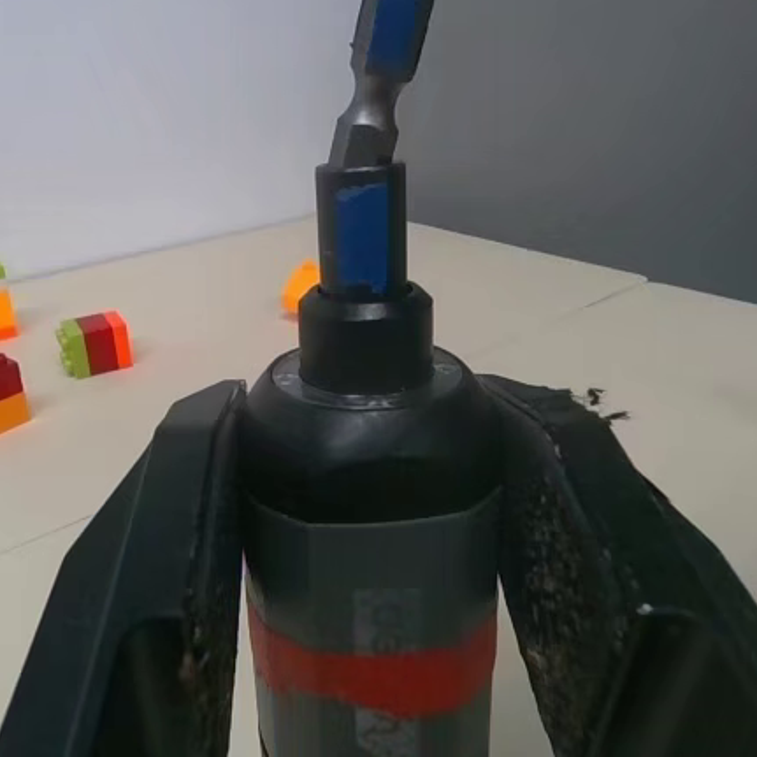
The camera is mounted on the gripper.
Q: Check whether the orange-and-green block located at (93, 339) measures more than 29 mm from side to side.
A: yes
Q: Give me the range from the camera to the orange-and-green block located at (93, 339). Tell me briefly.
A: Estimated at 438 mm.
